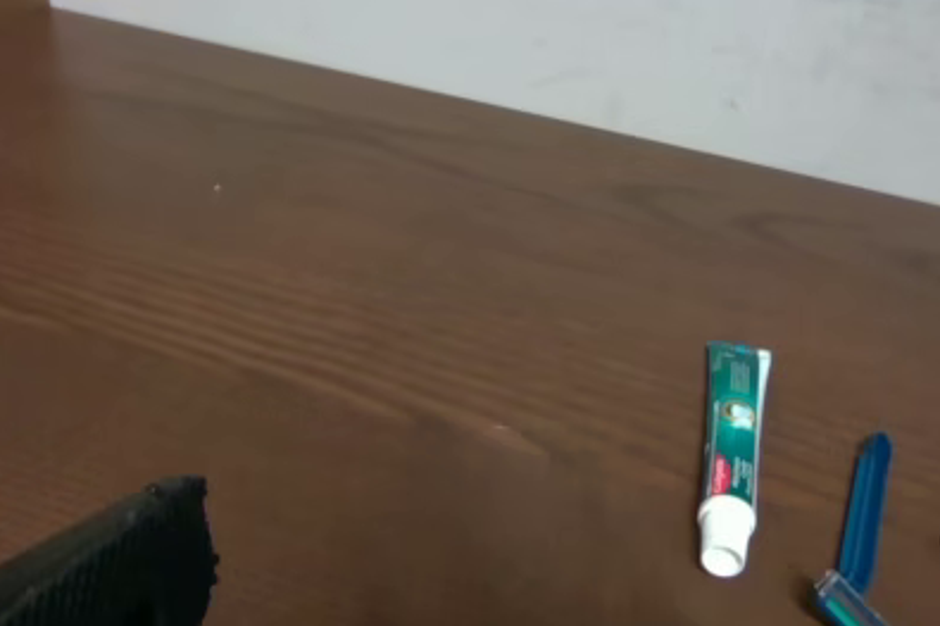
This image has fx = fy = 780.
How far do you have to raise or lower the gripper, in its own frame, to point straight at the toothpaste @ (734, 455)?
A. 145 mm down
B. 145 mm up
A. 145 mm down

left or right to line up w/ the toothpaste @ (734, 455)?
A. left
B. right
B. right

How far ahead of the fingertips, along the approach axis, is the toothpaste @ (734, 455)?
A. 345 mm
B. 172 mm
B. 172 mm

